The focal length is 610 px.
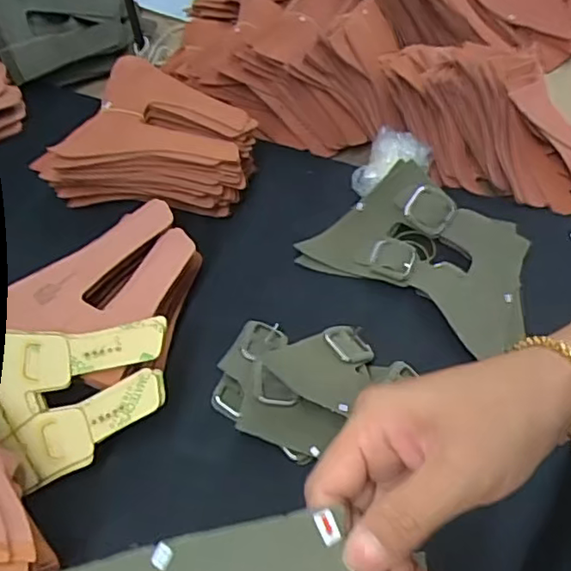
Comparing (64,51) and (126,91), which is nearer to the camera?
(126,91)

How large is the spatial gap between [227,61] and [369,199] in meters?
0.23

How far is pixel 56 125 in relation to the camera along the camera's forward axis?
0.77 m

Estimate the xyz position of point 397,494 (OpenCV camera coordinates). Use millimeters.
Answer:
(42, 78, 227)

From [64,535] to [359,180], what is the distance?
0.45 metres

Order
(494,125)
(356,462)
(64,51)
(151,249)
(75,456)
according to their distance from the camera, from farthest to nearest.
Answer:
(64,51)
(494,125)
(151,249)
(75,456)
(356,462)

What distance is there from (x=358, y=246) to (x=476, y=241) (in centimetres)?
12.4

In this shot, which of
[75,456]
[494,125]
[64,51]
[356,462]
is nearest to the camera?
[356,462]

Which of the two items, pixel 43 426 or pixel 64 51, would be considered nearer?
pixel 43 426

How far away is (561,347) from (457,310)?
0.37 metres

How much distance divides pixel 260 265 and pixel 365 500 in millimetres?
407

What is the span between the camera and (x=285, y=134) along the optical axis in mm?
745

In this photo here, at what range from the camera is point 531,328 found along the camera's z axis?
61.7 cm

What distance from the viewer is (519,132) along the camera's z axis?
25.76 inches

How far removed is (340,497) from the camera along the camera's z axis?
239mm

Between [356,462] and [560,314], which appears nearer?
[356,462]

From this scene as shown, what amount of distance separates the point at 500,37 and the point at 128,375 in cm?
66.1

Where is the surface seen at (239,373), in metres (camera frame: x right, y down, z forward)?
(-0.042, 0.080, 0.553)

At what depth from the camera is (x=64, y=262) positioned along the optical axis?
0.57 meters

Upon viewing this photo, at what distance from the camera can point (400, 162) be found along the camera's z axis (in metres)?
0.64

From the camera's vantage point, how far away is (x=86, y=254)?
1.899 ft

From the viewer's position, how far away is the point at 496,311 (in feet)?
2.02

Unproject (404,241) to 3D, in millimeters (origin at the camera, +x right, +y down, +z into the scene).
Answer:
(126, -47, 643)
